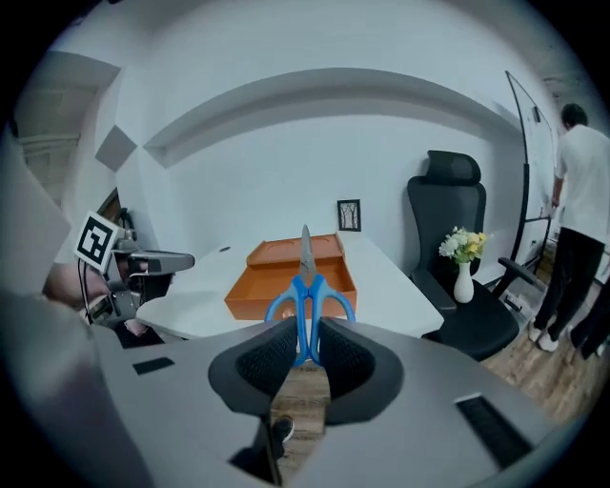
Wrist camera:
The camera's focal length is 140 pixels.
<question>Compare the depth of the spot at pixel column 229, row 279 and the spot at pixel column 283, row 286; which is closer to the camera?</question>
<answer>The spot at pixel column 283, row 286 is closer.</answer>
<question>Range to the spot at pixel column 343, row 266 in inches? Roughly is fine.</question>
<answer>Around 13 in.</answer>
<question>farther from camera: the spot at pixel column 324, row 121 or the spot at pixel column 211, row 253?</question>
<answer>The spot at pixel column 211, row 253 is the farther one.</answer>
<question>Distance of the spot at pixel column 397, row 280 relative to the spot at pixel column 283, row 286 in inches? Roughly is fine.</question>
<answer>They're about 11 in apart.</answer>
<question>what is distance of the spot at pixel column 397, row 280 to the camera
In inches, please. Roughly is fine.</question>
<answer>That's 13 in.</answer>
